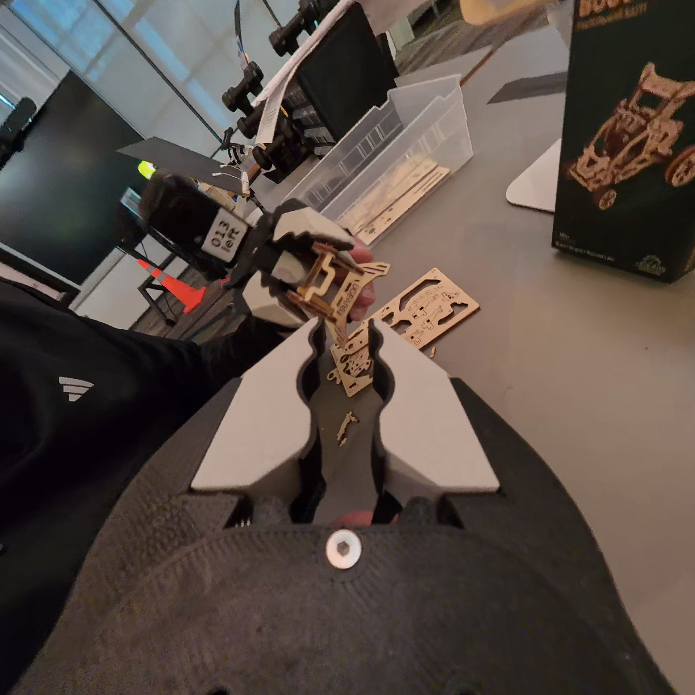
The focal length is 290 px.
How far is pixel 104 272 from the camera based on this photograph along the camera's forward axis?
3961mm

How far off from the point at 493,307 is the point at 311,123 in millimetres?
693

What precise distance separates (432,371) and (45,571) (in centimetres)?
29.0

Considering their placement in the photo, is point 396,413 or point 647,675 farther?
point 396,413

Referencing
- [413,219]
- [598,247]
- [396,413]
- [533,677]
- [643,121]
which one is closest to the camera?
[533,677]

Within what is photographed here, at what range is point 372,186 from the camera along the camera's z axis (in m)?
0.412

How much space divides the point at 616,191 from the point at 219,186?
2.786ft

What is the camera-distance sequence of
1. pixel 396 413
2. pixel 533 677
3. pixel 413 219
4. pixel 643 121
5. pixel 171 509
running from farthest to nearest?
1. pixel 413 219
2. pixel 643 121
3. pixel 396 413
4. pixel 171 509
5. pixel 533 677

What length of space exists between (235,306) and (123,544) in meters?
0.206

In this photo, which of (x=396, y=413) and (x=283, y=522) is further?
(x=396, y=413)

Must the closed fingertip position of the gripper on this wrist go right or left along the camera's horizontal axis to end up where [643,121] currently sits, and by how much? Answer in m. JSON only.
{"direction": "right", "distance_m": 0.168}

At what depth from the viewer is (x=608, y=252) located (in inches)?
8.84

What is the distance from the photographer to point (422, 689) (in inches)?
1.44

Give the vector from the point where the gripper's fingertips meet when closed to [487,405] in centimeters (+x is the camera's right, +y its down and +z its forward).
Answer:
(4.0, 3.2, -6.9)

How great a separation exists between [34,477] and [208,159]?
1.127 metres

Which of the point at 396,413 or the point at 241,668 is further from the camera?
the point at 396,413

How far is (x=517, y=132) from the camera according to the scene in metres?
0.406

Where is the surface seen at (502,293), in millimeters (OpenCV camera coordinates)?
(151, -52, 283)

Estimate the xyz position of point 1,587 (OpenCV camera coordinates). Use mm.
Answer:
(-216, 150, 182)

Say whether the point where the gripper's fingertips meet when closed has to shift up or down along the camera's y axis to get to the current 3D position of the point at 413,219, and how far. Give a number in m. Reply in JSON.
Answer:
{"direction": "up", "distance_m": 0.180}

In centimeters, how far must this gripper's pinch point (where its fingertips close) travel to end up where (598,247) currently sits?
22.1

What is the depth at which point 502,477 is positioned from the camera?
0.213 feet

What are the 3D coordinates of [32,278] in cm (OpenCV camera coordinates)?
(-65.5, -14.4, 60.5)

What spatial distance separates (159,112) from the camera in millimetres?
3706

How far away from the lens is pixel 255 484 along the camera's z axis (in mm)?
63

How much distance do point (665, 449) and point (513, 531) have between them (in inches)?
7.37

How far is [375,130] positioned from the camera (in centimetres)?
54.5
